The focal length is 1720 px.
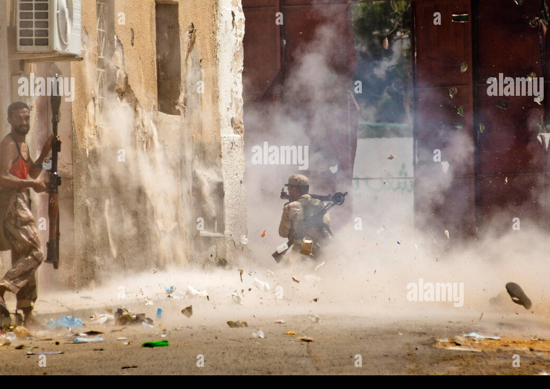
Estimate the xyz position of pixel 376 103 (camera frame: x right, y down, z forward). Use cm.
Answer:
(140, -127, 2389)

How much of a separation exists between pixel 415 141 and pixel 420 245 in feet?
4.69

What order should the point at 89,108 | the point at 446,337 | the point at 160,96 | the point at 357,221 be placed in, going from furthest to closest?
the point at 357,221
the point at 160,96
the point at 89,108
the point at 446,337

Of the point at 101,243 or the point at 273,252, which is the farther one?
the point at 273,252

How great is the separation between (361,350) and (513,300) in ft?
14.7

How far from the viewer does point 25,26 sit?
14292 millimetres

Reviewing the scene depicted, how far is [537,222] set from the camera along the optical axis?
2345 centimetres

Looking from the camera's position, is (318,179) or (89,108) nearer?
(89,108)

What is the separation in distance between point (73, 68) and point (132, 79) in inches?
85.0

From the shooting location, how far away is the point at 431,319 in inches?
585

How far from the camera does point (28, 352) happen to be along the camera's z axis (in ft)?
36.8

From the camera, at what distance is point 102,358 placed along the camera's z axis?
10777mm

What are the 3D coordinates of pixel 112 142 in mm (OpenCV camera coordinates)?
(-1667, -529, 17626)

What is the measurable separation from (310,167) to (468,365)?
14.0 meters

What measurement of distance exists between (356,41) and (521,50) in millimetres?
2278

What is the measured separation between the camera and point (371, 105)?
23.9 metres

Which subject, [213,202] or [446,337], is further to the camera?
[213,202]

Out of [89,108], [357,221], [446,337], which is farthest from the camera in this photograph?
[357,221]

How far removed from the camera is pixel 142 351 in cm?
1134

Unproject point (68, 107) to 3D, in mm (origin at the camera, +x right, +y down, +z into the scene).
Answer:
(-1948, -820, 16234)

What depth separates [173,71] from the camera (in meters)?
20.5

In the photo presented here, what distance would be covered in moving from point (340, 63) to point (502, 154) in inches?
102

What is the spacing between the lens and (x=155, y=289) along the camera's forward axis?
17418 mm
